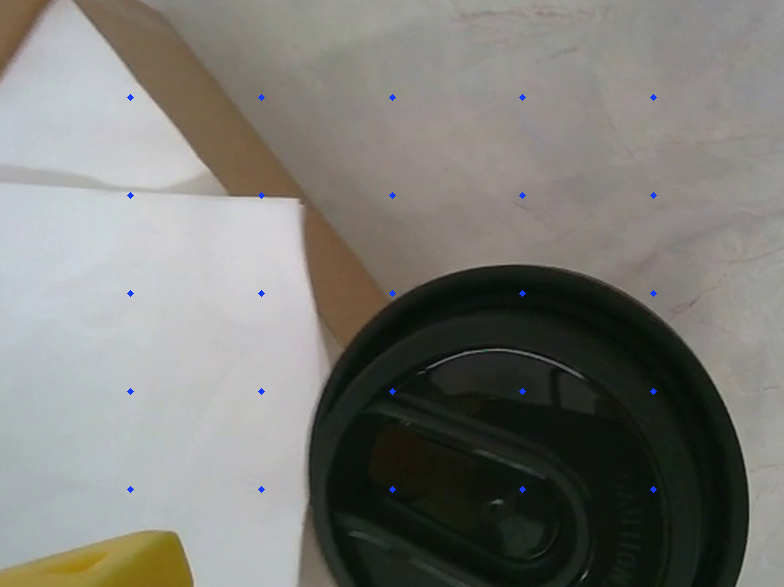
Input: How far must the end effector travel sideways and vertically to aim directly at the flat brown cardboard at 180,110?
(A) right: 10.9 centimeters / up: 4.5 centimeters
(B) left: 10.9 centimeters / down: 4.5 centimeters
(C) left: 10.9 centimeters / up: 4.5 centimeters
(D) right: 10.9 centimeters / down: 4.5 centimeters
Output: C
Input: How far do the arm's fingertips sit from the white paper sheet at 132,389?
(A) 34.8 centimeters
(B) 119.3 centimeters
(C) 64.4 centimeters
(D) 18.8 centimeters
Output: D
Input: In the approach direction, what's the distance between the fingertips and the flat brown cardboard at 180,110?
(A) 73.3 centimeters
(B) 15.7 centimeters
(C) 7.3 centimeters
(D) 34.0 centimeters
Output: B
